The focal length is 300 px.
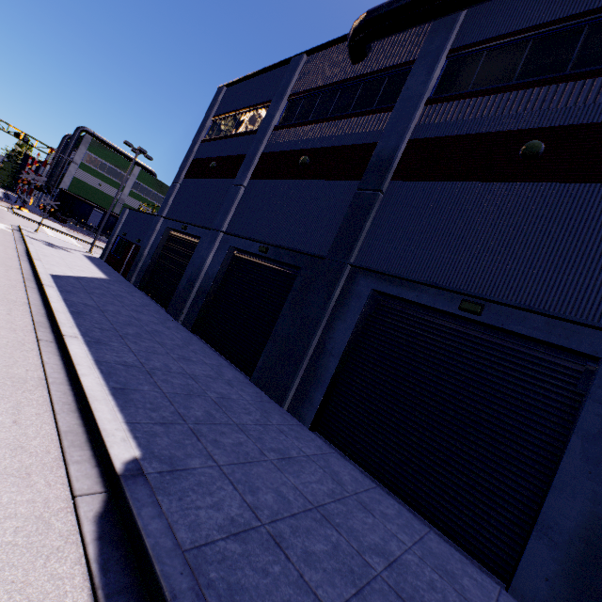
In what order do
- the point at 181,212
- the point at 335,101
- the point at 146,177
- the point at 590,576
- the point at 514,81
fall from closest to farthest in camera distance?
the point at 590,576 < the point at 514,81 < the point at 335,101 < the point at 181,212 < the point at 146,177

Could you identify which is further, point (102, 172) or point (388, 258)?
point (102, 172)

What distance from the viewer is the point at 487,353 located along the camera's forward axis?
6.83m

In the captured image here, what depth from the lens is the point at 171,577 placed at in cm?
292

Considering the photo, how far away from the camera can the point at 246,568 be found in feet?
11.1

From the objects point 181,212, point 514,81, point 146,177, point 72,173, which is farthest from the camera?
point 146,177

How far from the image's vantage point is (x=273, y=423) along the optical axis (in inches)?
304

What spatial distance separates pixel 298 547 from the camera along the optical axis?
4.03 metres

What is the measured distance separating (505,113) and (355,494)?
10.1 m

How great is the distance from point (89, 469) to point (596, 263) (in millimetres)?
9294

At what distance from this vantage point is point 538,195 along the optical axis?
6.89m

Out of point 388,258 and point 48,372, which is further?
point 388,258

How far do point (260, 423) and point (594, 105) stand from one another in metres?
10.6

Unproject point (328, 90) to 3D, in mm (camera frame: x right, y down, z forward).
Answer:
(1232, -9331, 13359)

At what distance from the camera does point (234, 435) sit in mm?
6250

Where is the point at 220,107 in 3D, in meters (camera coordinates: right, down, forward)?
(-5.44, -13.06, 20.34)

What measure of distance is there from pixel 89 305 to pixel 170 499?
369 inches

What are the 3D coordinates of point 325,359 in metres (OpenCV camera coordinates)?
(0.75, 1.76, 9.02)

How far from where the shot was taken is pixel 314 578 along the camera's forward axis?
12.1ft

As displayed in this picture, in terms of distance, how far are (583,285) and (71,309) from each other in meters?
13.2

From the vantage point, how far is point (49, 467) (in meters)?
3.86

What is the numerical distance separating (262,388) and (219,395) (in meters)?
2.43

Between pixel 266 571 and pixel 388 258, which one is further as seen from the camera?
pixel 388 258
